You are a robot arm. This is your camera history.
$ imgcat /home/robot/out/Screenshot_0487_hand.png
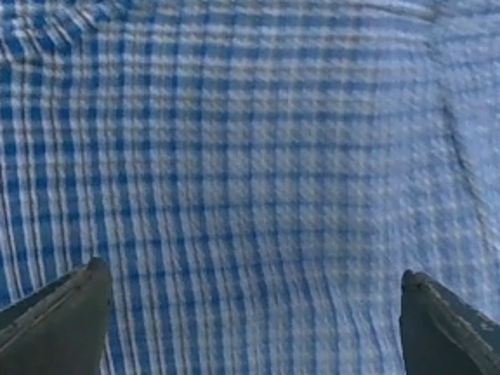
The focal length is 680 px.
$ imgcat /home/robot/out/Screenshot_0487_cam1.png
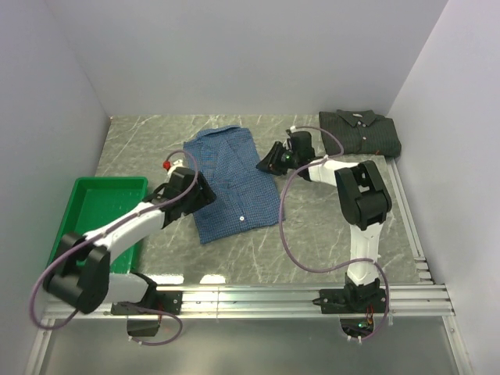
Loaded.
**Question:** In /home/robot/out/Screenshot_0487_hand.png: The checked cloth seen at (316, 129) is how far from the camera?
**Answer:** 20.4 centimeters.

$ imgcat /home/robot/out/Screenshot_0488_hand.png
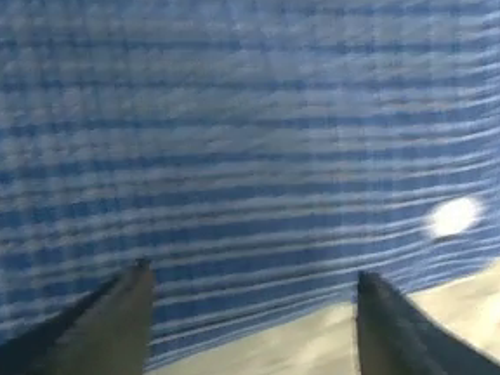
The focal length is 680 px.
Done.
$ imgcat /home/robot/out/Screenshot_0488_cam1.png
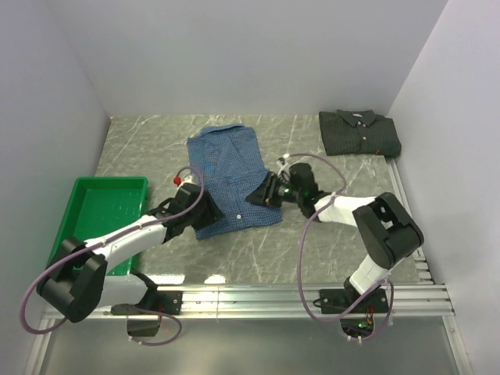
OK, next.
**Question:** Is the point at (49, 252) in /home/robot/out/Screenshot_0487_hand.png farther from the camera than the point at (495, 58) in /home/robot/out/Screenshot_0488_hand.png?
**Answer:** No.

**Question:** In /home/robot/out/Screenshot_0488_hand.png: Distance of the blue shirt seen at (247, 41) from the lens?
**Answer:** 18.4 centimeters.

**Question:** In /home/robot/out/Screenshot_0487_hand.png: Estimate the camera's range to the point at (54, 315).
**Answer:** 11.7 centimeters.

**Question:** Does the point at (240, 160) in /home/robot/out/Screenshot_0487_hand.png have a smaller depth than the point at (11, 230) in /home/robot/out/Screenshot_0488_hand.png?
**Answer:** No.

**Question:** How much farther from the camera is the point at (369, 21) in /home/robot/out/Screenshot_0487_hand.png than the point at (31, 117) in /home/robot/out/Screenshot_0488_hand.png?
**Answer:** 3.9 centimeters.

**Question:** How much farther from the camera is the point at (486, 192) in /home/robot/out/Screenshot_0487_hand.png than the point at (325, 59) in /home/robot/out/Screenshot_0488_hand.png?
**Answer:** 3.8 centimeters.

